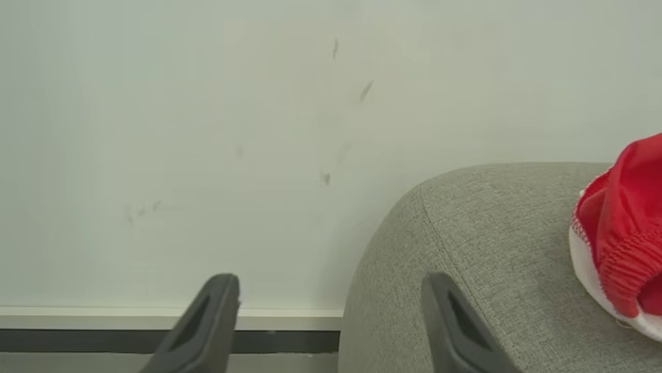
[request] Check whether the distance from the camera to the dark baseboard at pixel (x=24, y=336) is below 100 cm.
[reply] yes
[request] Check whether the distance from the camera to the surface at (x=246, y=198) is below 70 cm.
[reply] yes
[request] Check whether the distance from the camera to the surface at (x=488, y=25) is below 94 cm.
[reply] yes
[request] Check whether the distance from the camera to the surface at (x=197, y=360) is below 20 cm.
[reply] yes
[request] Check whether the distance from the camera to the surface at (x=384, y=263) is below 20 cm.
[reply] no
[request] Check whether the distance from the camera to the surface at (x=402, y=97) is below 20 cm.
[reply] no
